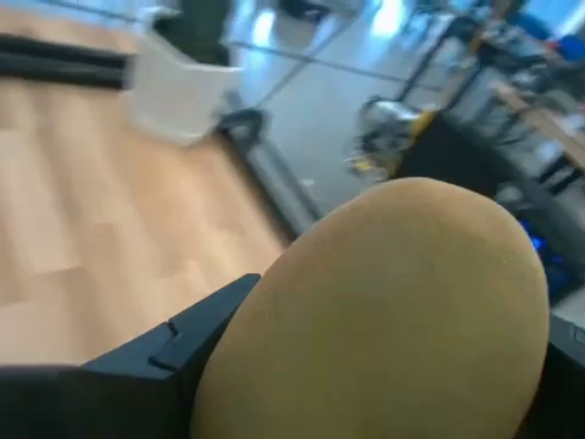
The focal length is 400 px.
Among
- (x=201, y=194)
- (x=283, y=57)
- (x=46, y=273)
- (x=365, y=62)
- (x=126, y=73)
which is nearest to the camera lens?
(x=46, y=273)

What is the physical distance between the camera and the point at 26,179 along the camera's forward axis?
1.481ft

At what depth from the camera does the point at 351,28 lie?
464.3 cm

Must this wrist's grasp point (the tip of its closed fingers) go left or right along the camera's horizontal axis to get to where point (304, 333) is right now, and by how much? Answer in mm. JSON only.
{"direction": "left", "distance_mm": 18}

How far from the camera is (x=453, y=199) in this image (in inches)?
2.55

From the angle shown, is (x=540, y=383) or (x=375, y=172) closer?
(x=540, y=383)

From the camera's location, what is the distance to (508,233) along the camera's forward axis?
0.06m

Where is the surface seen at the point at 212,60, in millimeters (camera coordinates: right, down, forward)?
(-106, -214, 542)

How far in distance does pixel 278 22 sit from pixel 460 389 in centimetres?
414.2

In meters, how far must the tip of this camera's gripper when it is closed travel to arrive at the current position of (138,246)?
0.40

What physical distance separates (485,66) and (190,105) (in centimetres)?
268.8

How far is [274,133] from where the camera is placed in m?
2.38

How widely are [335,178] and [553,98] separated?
145.8 centimetres

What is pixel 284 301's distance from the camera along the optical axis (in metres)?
0.06

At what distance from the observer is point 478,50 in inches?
100.82

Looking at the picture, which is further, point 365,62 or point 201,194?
point 365,62

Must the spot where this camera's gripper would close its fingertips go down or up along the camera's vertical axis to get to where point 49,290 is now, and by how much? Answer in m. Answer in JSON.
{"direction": "down", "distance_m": 0.046}

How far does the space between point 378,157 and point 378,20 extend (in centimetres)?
268.9

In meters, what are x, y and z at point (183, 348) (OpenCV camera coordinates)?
(-0.018, 0.021, 0.067)

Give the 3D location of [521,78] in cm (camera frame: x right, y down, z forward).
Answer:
(149.7, -92.2, 244.9)

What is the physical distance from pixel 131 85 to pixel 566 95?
2.62 metres

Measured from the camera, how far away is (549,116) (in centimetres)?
220.9

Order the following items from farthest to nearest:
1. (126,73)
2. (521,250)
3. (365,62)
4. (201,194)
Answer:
(365,62) → (126,73) → (201,194) → (521,250)

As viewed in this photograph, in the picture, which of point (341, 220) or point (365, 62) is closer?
point (341, 220)

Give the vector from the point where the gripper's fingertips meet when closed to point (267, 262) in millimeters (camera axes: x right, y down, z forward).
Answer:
(-51, 37, 413)

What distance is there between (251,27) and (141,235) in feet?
10.94

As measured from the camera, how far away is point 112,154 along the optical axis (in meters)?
0.53
